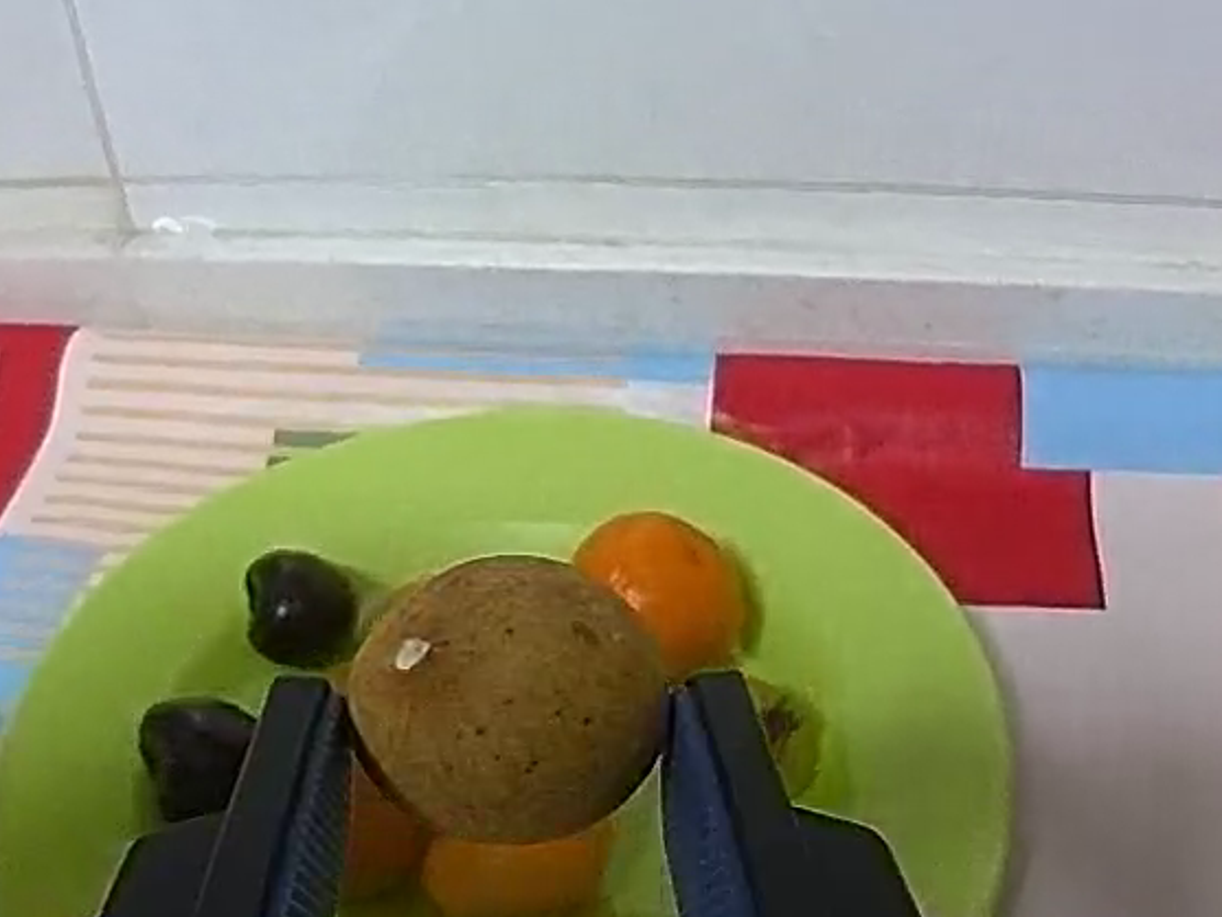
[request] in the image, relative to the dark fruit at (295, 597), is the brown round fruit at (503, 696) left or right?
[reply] right
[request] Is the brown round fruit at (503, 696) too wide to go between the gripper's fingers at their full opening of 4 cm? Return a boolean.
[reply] false
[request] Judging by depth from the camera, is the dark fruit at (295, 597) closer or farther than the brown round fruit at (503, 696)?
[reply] farther
